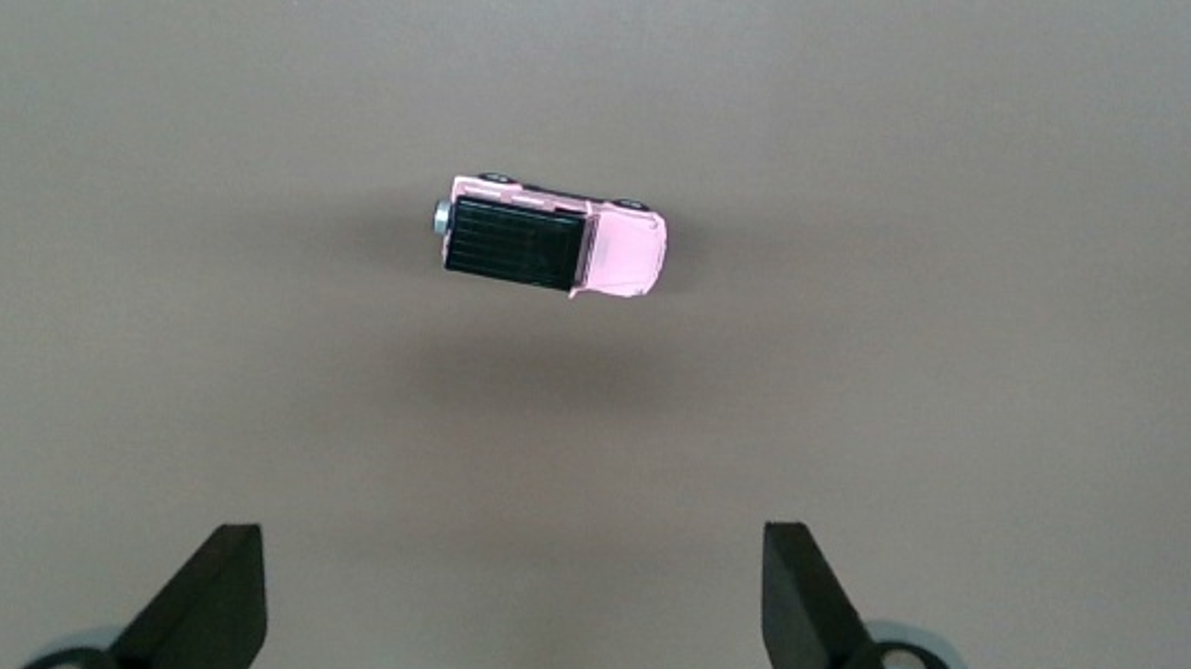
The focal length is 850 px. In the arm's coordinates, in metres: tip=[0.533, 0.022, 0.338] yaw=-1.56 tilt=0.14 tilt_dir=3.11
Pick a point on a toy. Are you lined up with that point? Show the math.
Toy: pixel (505, 230)
Where the gripper would land: (552, 205)
Offset right in the picture ~ -0.025 m
Offset up in the picture ~ -0.012 m
Picture right, in the arm's axes = (cos(yaw), sin(yaw)) = (cos(-1.56), sin(-1.56)) = (0.011, -1.000)
Picture up, in the arm's axes = (-sin(yaw), cos(yaw)) = (1.000, 0.011)
Move = offset right * picture right + offset up * picture up = -0.025 * (0.011, -1.000) + (-0.012) * (1.000, 0.011) = (-0.012, 0.025) m
New position = tip + move = (0.533, 0.022) + (-0.012, 0.025) = (0.521, 0.047) m
Length of the move = sqrt((-0.012)**2 + 0.025**2) = 0.028 m
Lined up (within 0.02 m)? 0.028 >= 0.02, so no
